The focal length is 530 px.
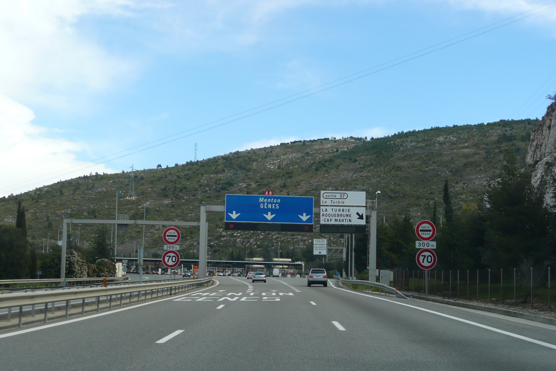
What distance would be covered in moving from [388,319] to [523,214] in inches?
879

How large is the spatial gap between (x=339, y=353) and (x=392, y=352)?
3.03 ft

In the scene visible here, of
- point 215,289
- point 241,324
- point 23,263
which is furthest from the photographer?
point 23,263

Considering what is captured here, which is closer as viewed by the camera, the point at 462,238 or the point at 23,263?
the point at 462,238

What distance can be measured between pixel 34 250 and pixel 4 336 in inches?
2489

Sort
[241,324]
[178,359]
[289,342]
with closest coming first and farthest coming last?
[178,359] < [289,342] < [241,324]

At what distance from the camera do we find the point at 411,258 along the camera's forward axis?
52031 mm

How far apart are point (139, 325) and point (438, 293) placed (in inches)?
890

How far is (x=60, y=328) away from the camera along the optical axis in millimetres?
11734

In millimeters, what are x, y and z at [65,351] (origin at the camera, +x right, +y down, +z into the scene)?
(-3481, 2716, 8758)

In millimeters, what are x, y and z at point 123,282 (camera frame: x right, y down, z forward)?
(-13439, 8372, 46375)

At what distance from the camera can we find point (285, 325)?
13.1 metres

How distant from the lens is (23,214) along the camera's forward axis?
69000mm

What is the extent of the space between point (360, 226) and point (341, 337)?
3714cm

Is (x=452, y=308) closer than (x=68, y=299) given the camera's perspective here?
No

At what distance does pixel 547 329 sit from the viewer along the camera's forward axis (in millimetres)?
13000

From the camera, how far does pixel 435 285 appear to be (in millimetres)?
28656

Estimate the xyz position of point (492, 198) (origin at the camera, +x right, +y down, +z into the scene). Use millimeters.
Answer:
(14371, 839, 35781)

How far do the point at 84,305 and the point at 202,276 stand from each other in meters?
32.0

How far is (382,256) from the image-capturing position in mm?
70625

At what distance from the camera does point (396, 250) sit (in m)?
67.4

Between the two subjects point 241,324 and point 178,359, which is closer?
point 178,359

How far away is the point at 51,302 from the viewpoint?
14523 millimetres
